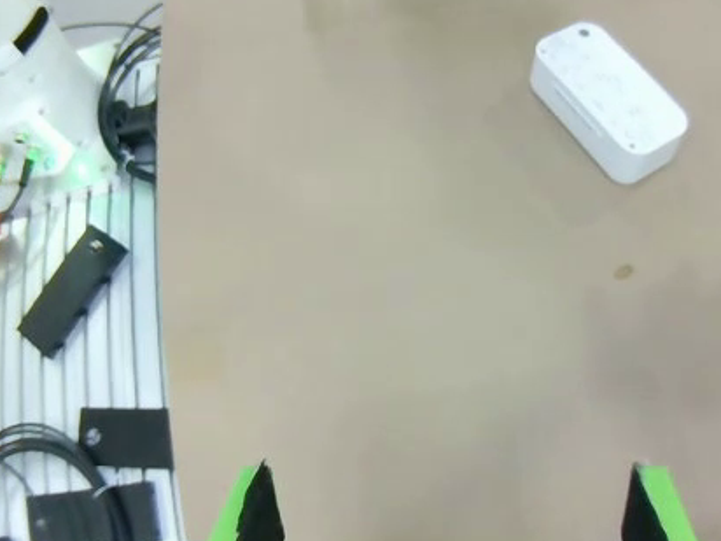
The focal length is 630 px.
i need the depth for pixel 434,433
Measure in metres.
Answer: 0.422
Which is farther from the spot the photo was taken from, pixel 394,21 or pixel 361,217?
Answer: pixel 394,21
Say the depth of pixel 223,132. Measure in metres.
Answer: 0.548
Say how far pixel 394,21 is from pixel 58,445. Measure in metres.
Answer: 0.529
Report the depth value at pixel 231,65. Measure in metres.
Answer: 0.579
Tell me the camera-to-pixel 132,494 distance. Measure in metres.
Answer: 0.562
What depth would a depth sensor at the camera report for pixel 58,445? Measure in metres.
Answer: 0.571
